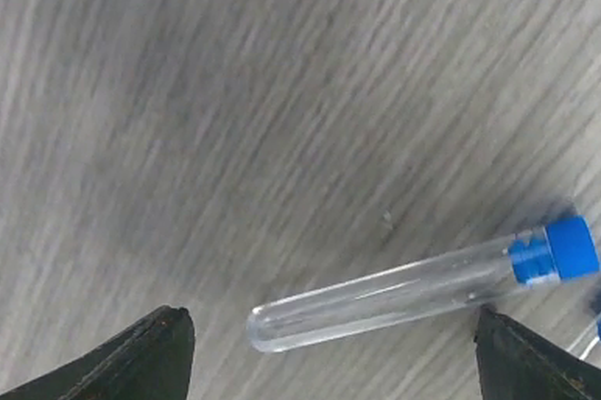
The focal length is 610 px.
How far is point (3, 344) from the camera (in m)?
0.18
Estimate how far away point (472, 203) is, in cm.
13.6
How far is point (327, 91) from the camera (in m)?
0.13
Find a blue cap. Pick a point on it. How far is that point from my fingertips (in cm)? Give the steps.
Where the fingertips would meet: at (333, 318), depth: about 14.9 cm
Blue cap: at (569, 235), depth: about 13.1 cm
Ahead = object depth - fingertip depth = 13.1 - 14.9 = -1.8 cm
Right of the fingertips: about 5.1 cm
Down from the fingertips: about -2.0 cm
Total distance = sqrt(ahead^2 + right^2 + down^2) = sqrt((-1.8)^2 + 5.1^2 + (-2.0)^2) = 5.8 cm
